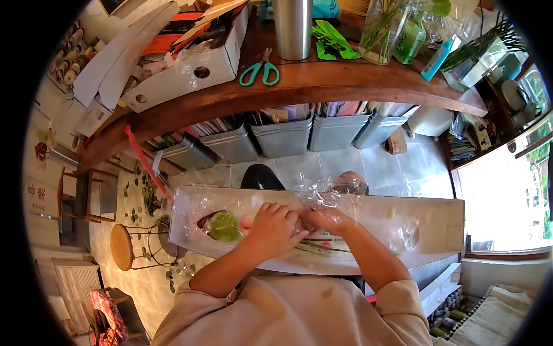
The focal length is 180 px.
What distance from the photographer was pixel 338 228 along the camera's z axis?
1.340 ft

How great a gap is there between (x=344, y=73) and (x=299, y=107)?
1.038ft

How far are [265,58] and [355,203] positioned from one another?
0.480m

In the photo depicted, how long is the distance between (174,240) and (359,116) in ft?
3.030

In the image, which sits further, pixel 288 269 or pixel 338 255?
pixel 338 255

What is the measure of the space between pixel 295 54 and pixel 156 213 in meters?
1.639

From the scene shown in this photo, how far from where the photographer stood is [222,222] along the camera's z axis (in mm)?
467

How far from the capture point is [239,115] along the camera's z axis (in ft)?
2.230

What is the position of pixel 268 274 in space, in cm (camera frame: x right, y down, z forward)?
(-6.4, 24.3, 42.0)

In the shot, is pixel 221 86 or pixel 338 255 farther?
pixel 338 255

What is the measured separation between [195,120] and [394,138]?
49.24 inches

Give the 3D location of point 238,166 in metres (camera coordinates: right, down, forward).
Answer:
(-0.387, -0.114, 1.242)

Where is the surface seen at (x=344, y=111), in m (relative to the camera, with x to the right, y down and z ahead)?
(0.231, -0.311, 0.718)

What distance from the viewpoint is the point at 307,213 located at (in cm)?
44.6

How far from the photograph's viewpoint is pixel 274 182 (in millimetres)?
731

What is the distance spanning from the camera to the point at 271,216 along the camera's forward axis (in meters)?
0.371

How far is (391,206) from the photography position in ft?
1.614

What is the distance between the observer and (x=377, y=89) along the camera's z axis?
420 mm

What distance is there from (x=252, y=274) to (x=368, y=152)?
1096mm

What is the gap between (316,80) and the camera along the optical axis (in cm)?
40.2
